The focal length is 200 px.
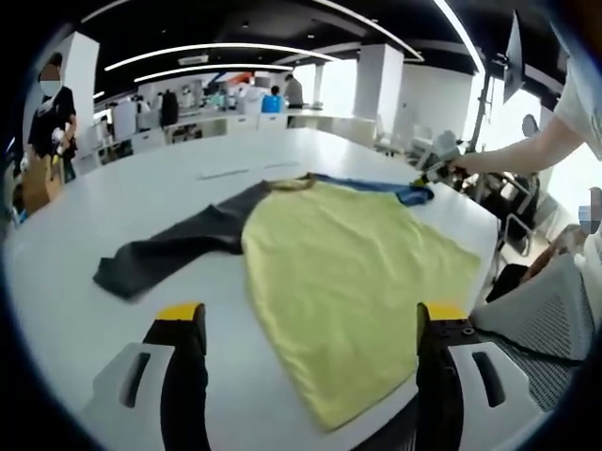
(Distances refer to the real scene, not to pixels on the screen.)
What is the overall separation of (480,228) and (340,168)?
0.44 m

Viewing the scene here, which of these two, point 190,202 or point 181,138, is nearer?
point 190,202

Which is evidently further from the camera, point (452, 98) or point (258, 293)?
point (452, 98)

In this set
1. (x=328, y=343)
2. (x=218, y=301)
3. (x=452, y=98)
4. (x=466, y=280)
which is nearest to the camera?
(x=328, y=343)

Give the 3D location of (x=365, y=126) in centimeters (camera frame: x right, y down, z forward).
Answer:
(96.5, -163.6, 306.2)

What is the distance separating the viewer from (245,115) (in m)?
2.01

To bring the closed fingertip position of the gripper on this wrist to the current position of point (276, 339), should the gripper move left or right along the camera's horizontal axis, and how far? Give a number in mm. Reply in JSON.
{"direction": "left", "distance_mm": 29}

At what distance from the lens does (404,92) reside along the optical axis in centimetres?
384.3

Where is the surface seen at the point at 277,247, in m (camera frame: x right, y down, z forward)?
(-0.044, 0.036, 0.270)

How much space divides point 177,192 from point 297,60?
7.32m

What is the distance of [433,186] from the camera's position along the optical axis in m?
0.57

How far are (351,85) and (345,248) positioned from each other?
5655mm

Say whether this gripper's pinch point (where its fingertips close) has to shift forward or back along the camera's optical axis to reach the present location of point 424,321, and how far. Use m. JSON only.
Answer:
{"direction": "back", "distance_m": 0.042}

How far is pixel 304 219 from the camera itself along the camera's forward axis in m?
0.33

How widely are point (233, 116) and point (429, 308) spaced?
7.974ft

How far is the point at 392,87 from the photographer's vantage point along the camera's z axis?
342.6cm

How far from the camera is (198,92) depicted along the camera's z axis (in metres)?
4.36

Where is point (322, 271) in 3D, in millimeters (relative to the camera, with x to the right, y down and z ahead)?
(16, 62, 245)

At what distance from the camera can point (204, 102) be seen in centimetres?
447.4

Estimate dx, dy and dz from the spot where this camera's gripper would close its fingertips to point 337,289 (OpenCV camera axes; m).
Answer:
(0.035, 0.029, 0.098)

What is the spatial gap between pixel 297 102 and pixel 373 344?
486.6 cm

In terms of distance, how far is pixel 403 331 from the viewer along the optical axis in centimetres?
17.7

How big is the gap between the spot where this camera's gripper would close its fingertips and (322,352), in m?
0.08

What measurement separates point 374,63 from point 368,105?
105.9cm

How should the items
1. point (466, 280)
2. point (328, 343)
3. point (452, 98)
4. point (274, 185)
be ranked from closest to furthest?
point (328, 343), point (466, 280), point (274, 185), point (452, 98)

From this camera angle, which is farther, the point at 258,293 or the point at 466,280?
the point at 466,280

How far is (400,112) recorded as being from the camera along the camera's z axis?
415.2cm
